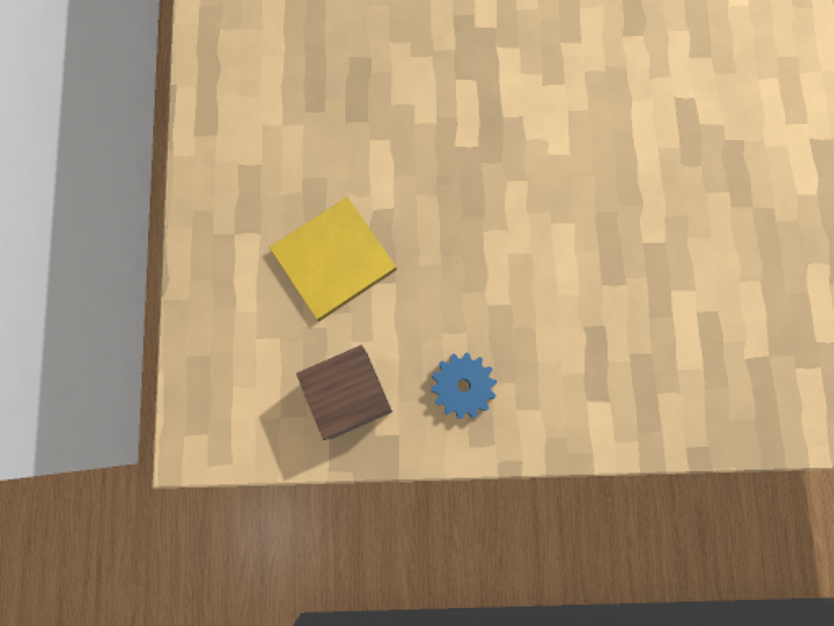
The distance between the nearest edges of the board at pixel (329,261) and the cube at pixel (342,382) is 4.4 centimetres.
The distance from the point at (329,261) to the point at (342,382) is 12.2 centimetres.
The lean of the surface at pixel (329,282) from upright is 90°.
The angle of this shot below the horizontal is 80°.
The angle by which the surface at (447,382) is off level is 0°.
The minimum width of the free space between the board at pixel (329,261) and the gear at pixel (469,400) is 9.3 centimetres.
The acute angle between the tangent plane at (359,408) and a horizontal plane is 0°.
